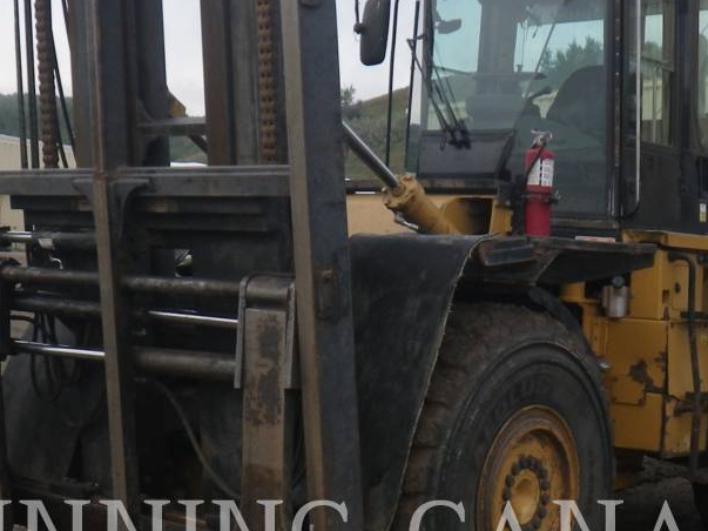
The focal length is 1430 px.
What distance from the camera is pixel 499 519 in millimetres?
4808

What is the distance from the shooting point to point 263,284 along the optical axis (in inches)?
169

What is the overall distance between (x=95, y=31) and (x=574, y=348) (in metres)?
2.01

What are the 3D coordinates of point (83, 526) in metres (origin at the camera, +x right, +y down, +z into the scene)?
(-0.95, 0.92, 5.08)

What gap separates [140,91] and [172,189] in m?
0.55

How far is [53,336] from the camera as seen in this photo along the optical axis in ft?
17.3

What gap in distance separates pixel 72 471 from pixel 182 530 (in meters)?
0.70

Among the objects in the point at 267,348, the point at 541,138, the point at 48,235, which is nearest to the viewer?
the point at 267,348

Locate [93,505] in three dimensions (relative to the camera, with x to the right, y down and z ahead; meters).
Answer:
(-0.90, 0.83, 4.97)

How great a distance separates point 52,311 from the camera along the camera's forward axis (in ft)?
16.4

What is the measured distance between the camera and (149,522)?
15.7 ft

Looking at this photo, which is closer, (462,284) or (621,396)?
(462,284)

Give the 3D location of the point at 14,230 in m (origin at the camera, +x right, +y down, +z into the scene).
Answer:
(-1.26, -0.13, 5.31)

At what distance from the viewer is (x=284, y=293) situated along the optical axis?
425cm

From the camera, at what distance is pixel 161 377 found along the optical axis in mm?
4827

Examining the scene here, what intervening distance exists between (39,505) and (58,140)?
4.39 ft

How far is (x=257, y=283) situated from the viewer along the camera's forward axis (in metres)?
4.32

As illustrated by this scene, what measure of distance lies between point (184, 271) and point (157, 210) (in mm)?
267

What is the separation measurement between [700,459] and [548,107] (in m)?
1.82

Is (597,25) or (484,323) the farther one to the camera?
(597,25)

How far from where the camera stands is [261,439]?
170 inches

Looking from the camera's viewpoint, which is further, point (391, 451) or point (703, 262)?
point (703, 262)

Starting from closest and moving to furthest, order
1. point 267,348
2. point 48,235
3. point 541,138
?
point 267,348 → point 48,235 → point 541,138
